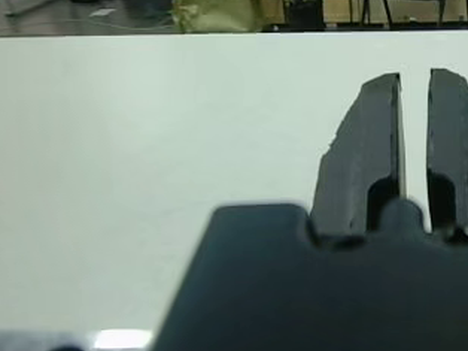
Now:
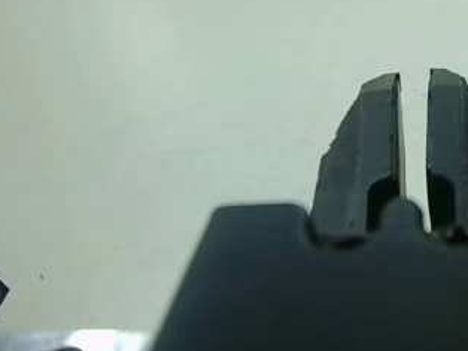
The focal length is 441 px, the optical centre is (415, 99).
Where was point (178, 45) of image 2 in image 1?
[177, 131]
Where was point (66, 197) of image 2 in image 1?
[61, 299]
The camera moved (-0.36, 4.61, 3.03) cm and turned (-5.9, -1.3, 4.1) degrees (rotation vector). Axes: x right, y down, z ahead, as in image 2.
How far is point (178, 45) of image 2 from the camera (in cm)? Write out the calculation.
Same point in image 1: (177, 131)
Lens distortion: small
With the camera's turn undone = (177, 131) rotated by (5.9, 1.3, -4.1) degrees = (192, 102)
Parallax in y = 102 - 45 = 57 px
Pixels from centre = 102 - 99 = 3 px
Depth = (focal length · move down - pixels from centre · move ahead) / parallax = (441 · 4.61 - 3 · 3.03) / 57 = (2033.01 - 9.09) / 57 = 2023.92 / 57 = 35.5 cm
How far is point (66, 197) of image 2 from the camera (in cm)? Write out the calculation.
Same point in image 1: (61, 299)
Lens distortion: small
With the camera's turn undone = (61, 299) rotated by (5.9, 1.3, -4.1) degrees = (104, 266)
Parallax in y = 266 - 197 = 69 px
Pixels from centre = 266 - 99 = 167 px
Depth = (focal length · move down - pixels from centre · move ahead) / parallax = (441 · 4.61 - 167 · 3.03) / 69 = (2033.01 - 506.01) / 69 = 1527 / 69 = 22.1 cm
